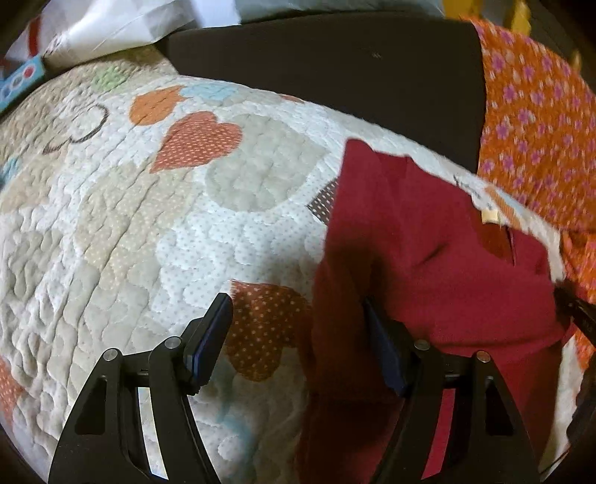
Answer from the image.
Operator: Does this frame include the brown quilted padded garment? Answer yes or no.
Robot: No
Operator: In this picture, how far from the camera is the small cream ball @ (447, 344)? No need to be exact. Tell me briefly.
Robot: I can't find the small cream ball in this picture.
